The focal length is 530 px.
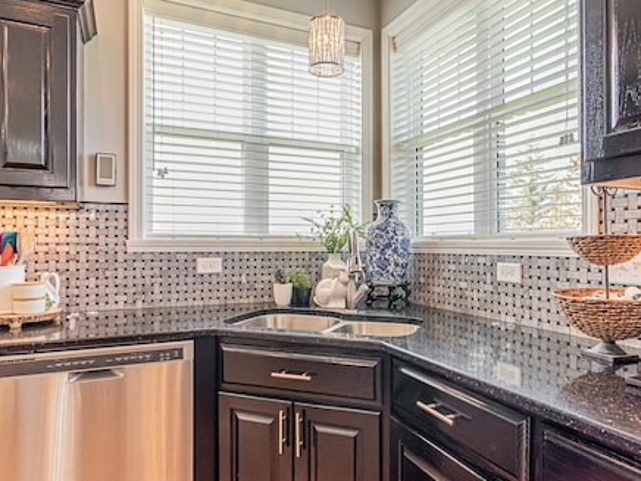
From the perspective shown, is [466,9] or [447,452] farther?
[466,9]

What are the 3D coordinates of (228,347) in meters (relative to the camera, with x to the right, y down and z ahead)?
(-0.34, 0.40, 2.01)

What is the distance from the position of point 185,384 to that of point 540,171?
155 cm

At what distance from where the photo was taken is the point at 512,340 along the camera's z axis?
1747mm

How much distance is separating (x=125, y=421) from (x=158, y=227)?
3.24 ft

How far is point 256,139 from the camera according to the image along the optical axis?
2.81 m

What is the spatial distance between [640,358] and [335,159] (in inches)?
75.5

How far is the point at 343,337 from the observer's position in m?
1.83

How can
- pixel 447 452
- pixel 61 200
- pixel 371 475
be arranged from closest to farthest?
pixel 447 452 → pixel 371 475 → pixel 61 200

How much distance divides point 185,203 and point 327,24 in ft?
3.67

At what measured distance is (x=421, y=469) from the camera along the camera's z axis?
60.9 inches

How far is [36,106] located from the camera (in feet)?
6.75

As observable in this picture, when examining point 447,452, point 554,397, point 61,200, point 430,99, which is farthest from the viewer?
point 430,99

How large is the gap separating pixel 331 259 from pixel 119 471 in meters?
1.29

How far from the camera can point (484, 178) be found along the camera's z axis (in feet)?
7.51

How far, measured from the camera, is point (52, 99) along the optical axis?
2078 millimetres

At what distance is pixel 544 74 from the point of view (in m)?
1.94

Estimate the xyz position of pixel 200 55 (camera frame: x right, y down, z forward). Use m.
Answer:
(-0.61, -0.94, 2.69)

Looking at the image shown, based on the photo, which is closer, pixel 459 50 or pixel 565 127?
pixel 565 127

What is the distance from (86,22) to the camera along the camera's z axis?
2.24 meters

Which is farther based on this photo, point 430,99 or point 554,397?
point 430,99

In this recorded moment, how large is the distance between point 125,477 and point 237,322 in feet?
2.26

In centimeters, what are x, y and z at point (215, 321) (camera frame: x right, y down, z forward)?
(-42, 32, 217)
